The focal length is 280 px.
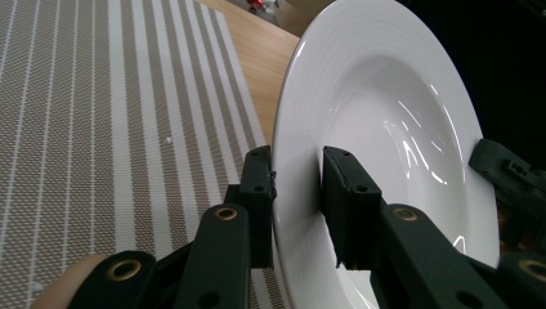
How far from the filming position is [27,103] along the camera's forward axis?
17.7 cm

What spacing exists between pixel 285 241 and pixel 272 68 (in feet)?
1.172

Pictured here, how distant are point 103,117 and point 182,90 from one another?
82mm

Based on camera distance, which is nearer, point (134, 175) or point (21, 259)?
point (21, 259)

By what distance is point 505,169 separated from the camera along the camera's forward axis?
0.196m

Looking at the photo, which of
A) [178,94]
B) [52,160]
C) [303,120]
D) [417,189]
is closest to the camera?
[303,120]

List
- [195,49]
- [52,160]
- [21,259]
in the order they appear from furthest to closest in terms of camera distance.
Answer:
[195,49] > [52,160] > [21,259]

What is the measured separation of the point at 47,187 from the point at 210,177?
109 mm

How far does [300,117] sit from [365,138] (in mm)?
86

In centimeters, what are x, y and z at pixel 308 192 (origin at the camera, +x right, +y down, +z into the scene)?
(1.2, 1.3, 9.6)

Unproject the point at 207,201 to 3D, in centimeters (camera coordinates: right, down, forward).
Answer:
(-5.2, 3.7, 22.2)

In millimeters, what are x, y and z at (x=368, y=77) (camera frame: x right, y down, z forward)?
(54, -43, 156)

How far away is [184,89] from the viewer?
27.2 centimetres

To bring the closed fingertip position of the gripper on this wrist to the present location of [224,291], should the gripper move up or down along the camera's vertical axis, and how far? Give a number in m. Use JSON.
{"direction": "down", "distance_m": 0.016}

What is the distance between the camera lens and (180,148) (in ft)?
0.763

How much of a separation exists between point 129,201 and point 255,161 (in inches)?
5.18

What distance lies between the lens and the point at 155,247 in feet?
0.586

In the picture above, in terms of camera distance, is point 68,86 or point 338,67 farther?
point 68,86

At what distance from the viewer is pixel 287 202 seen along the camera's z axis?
0.293 ft

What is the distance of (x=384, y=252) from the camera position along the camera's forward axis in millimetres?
69

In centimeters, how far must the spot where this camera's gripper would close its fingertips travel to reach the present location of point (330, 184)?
2.6

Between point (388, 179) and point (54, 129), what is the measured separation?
216mm

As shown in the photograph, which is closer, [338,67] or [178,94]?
[338,67]

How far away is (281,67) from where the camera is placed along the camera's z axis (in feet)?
1.412

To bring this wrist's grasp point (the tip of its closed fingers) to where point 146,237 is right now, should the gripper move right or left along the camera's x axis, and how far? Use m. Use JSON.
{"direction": "left", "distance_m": 0.091}

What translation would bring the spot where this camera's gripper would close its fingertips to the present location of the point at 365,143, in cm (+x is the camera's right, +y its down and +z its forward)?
(4.6, -1.4, 5.5)

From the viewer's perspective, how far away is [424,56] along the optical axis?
17.4 cm
